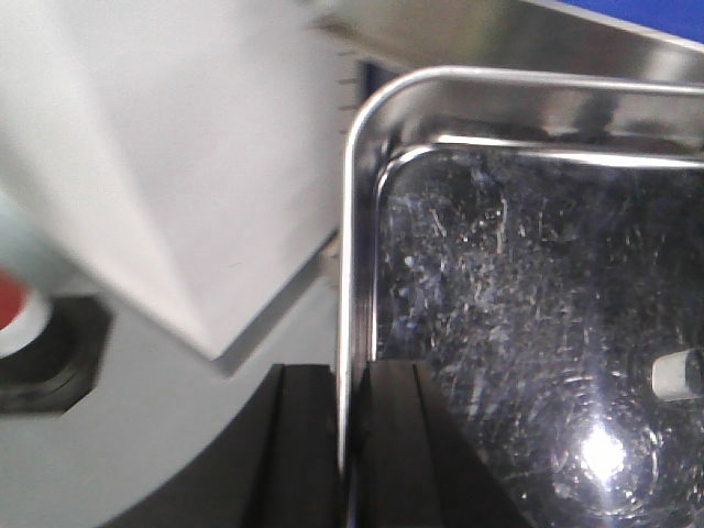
Depth estimate for the spot at pixel (175,281), please.
1) 194.7 cm 2) 129.8 cm 3) 57.8 cm 4) 86.6 cm
=> 4)
Which is the more distant of the silver tray at (518,286) and the spot at pixel (114,140)?
1) the spot at pixel (114,140) 2) the silver tray at (518,286)
=> 1)
What's the depth to the spot at pixel (221,460)?
1) 34.0 cm 2) 7.4 cm 3) 15.9 cm
=> 2)
How far does the spot at pixel (286,371) lie from the point of view of this shot?
1) 10.0 cm 2) 16.5 cm 3) 6.1 cm
=> 1)
What's the camera's distance to the spot at pixel (213,187)?
1) 19.5 cm 2) 39.5 cm 3) 9.7 cm 4) 79.8 cm
=> 4)
how far is it the spot at pixel (114,140) to the silver tray at (518,286)
1) 99.7 cm 2) 33.0 cm 3) 19.0 cm 4) 57.3 cm
=> 4)
Looking at this photo, is the spot at pixel (630,292) or the spot at pixel (341,483) farther from where the picture was taken?
1) the spot at pixel (341,483) 2) the spot at pixel (630,292)
=> 2)
